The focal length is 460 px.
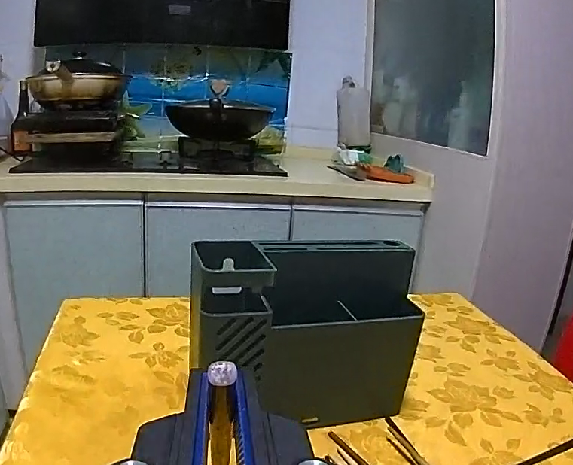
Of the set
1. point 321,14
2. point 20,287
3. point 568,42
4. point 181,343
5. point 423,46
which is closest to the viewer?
point 181,343

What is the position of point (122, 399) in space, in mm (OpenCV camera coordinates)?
(-161, 167, 421)

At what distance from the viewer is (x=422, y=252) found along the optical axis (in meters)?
1.27

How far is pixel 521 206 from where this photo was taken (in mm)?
1003

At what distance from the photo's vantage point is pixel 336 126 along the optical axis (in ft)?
5.63

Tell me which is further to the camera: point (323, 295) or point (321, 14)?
point (321, 14)

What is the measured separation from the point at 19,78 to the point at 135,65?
428mm

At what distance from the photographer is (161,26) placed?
136.7 centimetres

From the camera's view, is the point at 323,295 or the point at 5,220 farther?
the point at 5,220

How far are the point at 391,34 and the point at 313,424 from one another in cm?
141.6

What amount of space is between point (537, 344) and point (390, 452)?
973 millimetres

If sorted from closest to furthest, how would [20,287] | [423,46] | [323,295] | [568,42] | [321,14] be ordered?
[323,295] → [568,42] → [20,287] → [423,46] → [321,14]

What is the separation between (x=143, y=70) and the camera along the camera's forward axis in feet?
4.94

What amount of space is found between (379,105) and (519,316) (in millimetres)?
883

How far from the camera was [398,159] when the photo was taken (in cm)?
132.0

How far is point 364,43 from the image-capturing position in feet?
5.41

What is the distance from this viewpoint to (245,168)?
1.28 meters

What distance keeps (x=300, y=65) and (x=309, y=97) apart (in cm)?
12.2

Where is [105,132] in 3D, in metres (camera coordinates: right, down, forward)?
(-0.470, -0.272, 1.149)

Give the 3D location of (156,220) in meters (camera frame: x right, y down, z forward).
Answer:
(-0.316, -0.031, 1.104)

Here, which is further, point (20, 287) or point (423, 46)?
point (423, 46)

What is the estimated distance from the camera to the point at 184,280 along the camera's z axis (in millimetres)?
1161

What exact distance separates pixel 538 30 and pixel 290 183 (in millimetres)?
736
